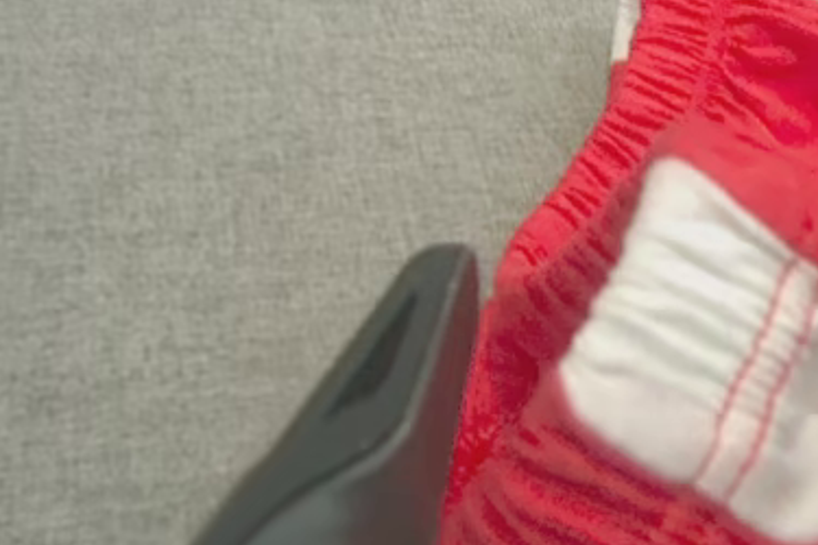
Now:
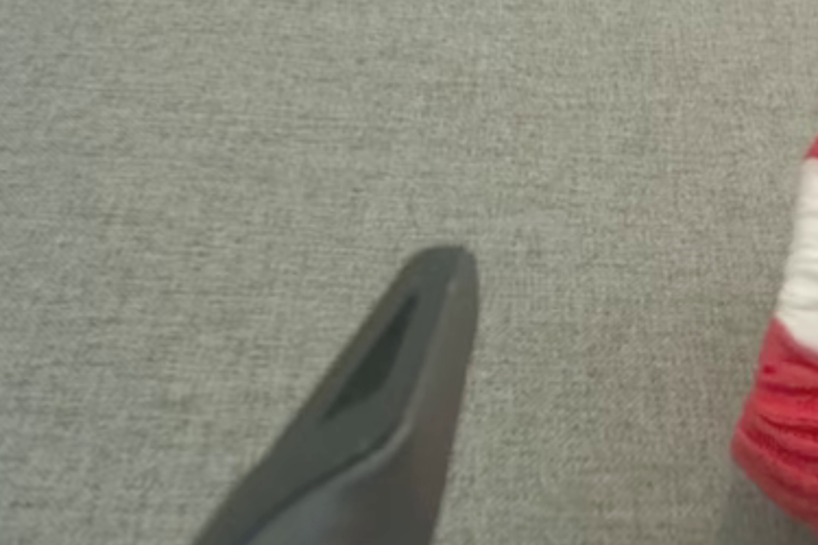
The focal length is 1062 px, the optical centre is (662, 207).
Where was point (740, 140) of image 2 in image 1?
[74, 287]
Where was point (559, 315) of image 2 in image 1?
out of view
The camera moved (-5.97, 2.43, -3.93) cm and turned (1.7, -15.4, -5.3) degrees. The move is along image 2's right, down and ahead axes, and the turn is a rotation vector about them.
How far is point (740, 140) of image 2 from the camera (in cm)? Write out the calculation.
Match in image 1: (74, 287)
Lens distortion: too large to triangulate
Estimated depth ≈ 21.2 cm
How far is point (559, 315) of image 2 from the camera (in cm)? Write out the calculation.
Match in image 1: out of view, so can't triangulate
Estimated depth ≈ 17.7 cm
